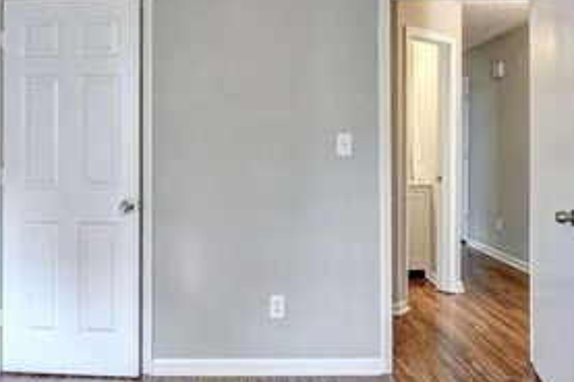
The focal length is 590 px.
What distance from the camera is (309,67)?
3.10 m

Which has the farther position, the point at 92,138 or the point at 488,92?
the point at 488,92

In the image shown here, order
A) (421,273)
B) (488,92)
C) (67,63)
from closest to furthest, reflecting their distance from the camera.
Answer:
(67,63), (421,273), (488,92)

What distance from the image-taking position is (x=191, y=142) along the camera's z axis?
308cm

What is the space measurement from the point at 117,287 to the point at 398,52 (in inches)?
95.1

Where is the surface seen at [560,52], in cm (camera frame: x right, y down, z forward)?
(117, -60, 262)

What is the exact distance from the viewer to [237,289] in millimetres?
3156

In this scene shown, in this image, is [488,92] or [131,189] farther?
[488,92]

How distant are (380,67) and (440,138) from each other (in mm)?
2101

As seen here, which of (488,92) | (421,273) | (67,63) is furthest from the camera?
(488,92)

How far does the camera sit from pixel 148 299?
3106 millimetres

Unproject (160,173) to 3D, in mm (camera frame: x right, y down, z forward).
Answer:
(-672, -99, 3073)

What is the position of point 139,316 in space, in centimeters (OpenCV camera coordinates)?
(-78, 64, 311)

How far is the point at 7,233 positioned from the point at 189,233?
964 millimetres

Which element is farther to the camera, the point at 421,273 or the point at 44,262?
the point at 421,273

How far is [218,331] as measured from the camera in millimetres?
3161

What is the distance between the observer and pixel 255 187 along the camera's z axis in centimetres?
313

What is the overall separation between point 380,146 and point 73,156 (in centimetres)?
161

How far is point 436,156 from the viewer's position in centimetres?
528

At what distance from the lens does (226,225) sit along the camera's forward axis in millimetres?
3126

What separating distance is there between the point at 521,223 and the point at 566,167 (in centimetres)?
357

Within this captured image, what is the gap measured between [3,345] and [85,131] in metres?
1.21

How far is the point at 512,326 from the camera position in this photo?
13.5 feet
